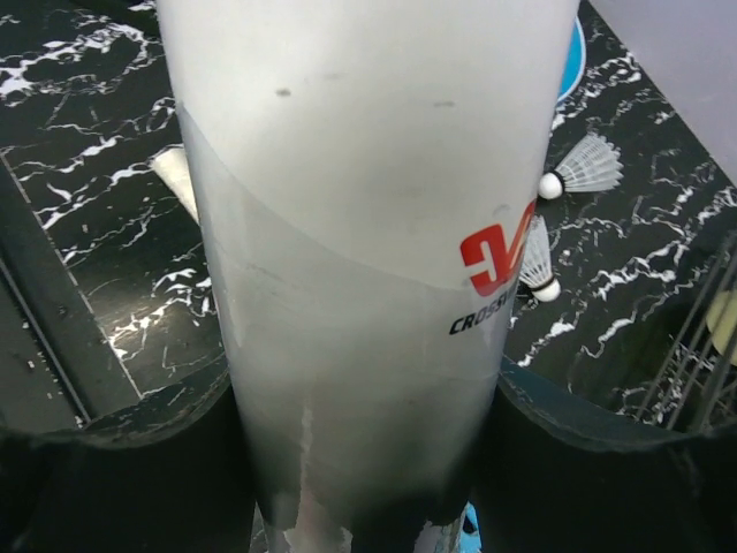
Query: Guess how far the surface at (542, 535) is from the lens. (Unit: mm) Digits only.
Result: 72
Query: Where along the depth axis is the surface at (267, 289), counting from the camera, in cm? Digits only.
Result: 7.1
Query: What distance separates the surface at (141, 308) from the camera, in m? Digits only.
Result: 0.371
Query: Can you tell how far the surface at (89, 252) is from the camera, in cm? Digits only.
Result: 37.3
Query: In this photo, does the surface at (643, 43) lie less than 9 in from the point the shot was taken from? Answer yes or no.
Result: No
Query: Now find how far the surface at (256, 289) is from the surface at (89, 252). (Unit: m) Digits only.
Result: 0.373
